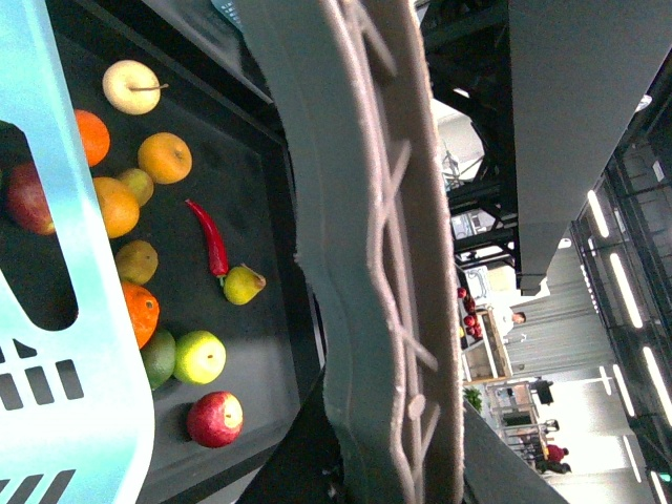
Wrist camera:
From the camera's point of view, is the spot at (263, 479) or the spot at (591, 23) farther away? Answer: spot at (591, 23)
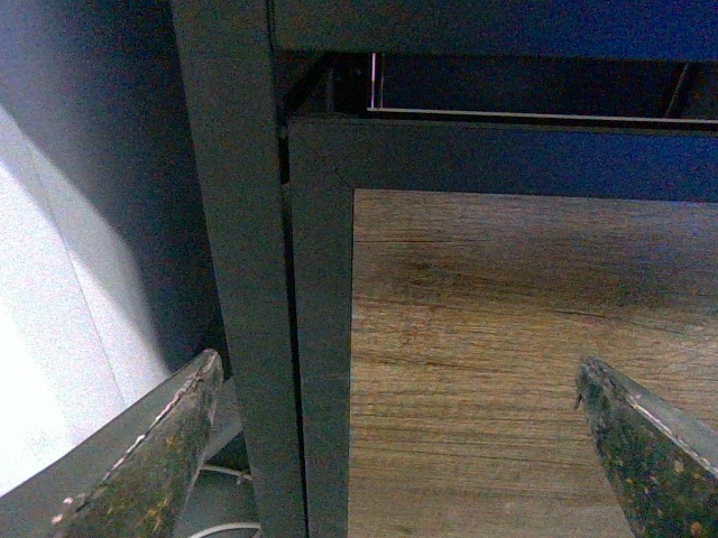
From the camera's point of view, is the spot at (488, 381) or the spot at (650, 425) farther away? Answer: spot at (488, 381)
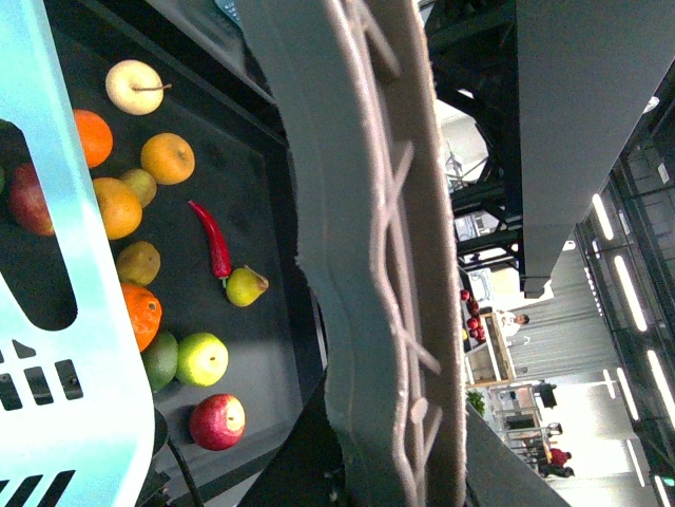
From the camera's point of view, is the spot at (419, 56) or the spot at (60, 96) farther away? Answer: spot at (60, 96)
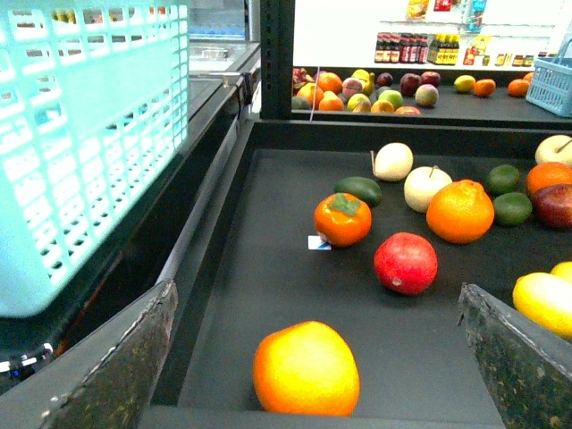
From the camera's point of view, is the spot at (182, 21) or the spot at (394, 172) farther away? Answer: spot at (394, 172)
